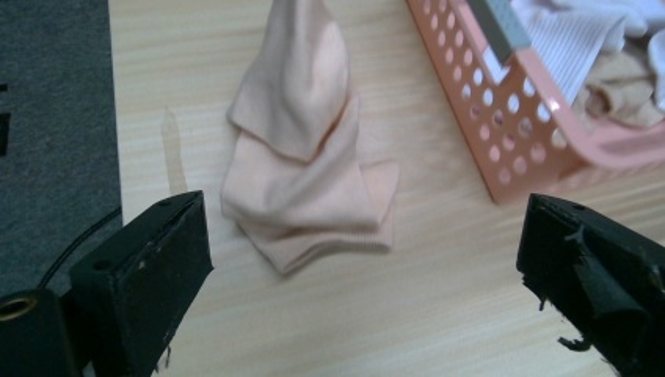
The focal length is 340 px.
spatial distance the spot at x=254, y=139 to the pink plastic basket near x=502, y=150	14.6 centimetres
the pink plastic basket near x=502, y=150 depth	19.9 centimetres
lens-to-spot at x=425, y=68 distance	25.4 centimetres
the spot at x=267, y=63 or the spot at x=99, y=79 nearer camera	the spot at x=267, y=63
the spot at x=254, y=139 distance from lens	20.1 centimetres
